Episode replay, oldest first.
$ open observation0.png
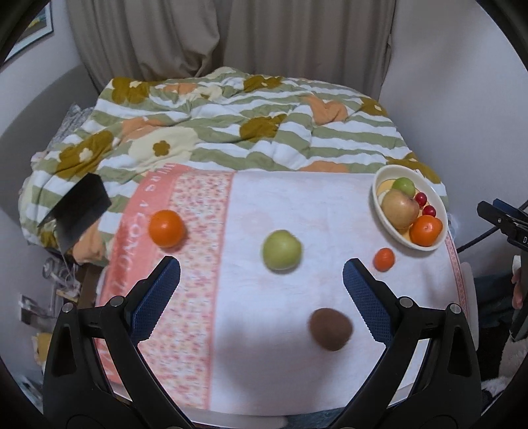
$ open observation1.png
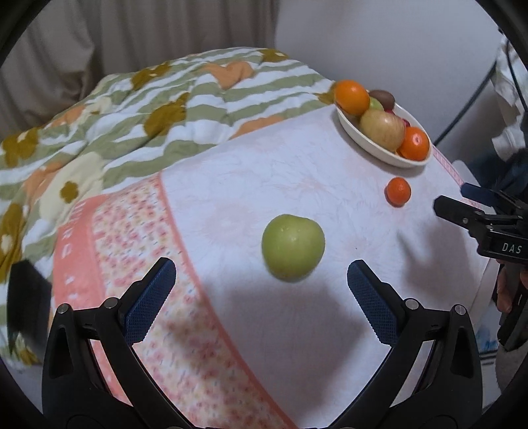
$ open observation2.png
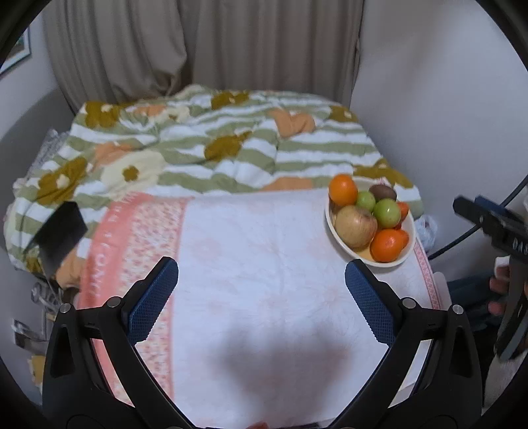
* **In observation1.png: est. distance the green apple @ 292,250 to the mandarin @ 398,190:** 166 mm
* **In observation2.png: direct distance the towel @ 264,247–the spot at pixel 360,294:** 245 mm
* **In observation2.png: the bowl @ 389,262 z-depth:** 284 mm
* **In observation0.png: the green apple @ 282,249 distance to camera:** 251 mm
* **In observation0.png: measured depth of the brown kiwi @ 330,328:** 200 mm
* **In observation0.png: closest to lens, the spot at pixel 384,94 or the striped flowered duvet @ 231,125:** the striped flowered duvet @ 231,125
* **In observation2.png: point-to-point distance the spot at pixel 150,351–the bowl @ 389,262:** 405 mm
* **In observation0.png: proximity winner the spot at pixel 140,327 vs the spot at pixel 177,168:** the spot at pixel 140,327
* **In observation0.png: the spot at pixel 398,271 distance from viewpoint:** 271 mm
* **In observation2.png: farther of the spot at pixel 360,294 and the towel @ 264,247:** the towel @ 264,247
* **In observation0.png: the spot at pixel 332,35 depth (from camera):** 913 mm
